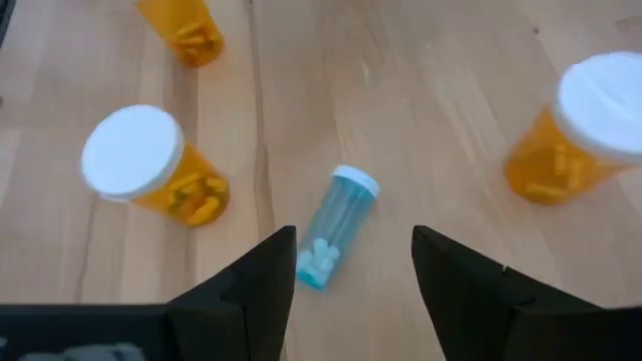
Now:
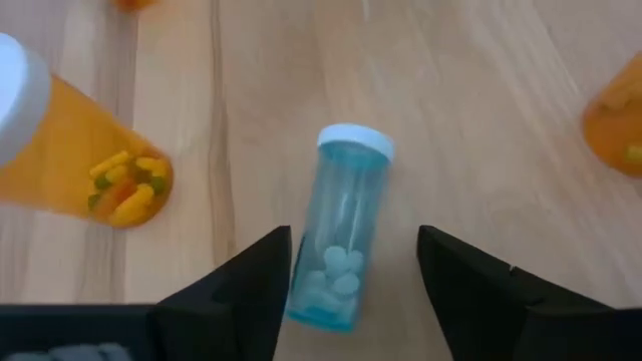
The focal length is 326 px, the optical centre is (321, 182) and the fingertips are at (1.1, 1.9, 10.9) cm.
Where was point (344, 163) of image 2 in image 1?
[346, 190]
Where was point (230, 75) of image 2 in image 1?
[269, 121]
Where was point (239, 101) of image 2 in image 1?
[276, 140]
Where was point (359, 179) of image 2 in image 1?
[353, 203]
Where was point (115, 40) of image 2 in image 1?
[180, 90]
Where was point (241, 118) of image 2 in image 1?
[278, 153]
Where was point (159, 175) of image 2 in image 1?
[222, 191]
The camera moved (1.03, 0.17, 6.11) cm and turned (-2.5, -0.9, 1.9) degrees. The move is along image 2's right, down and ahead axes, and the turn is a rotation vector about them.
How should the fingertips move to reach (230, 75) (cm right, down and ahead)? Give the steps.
Same point in image 1: (269, 121)
Lens distortion: small
Corrected for the turn = (269, 121) rotated by (2.5, 0.9, -1.9) degrees = (272, 108)
Parallax in x = 272 - 230 = 42 px
Pixels from centre = 272 - 321 = -49 px
Depth = (focal length * move right - pixels from centre * move ahead) / parallax = (326 * 1.03 - (-49) * 6.11) / 42 = (335.78 - (-299.39)) / 42 = 635.17 / 42 = 15.1 cm
Right of the camera = (x - centre x) * depth / focal length = (230 - 321) * 15.1 / 326 = -4.2 cm
Down from the camera = (y - centre y) * depth / focal length = (75 - 182) * 15.1 / 326 = -5.0 cm
Offset = (right, down, depth) - fingertips = (-4.2, -5.0, 15.1) - (1.1, 1.9, 10.9) = (-5.3, -6.9, 4.2) cm
Would closing now pinch that exact spot? no
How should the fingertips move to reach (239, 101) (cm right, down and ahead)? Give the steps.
Same point in image 1: (276, 140)
Lens distortion: small
Corrected for the turn = (276, 140) rotated by (2.5, 0.9, -1.9) degrees = (279, 127)
Parallax in x = 279 - 239 = 40 px
Pixels from centre = 279 - 321 = -42 px
Depth = (focal length * move right - pixels from centre * move ahead) / parallax = (326 * 1.03 - (-42) * 6.11) / 40 = (335.78 - (-256.62)) / 40 = 592.4 / 40 = 14.8 cm
Right of the camera = (x - centre x) * depth / focal length = (239 - 321) * 14.8 / 326 = -3.7 cm
Down from the camera = (y - centre y) * depth / focal length = (101 - 182) * 14.8 / 326 = -3.7 cm
Offset = (right, down, depth) - fingertips = (-3.7, -3.7, 14.8) - (1.1, 1.9, 10.9) = (-4.8, -5.6, 3.9) cm
Would closing now pinch that exact spot? no
